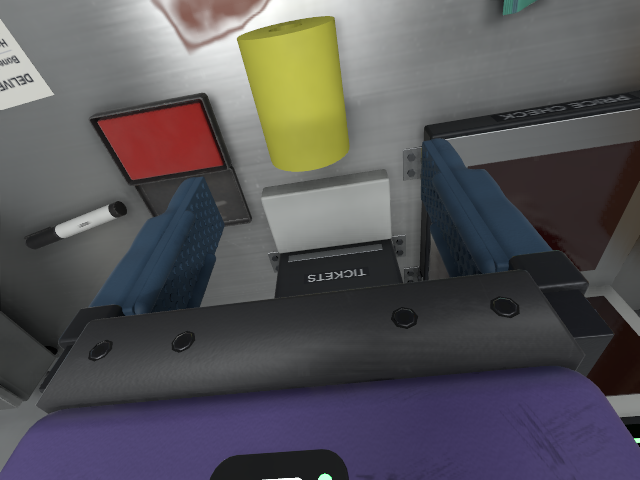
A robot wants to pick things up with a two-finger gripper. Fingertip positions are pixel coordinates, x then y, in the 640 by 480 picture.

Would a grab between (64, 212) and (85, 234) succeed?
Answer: Yes

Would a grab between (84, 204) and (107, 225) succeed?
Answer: Yes

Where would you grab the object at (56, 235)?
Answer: [[63, 210], [88, 234]]

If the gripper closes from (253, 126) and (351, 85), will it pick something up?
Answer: Yes

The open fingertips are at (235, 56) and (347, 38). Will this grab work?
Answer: Yes

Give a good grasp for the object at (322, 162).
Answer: [[246, 108], [356, 89]]

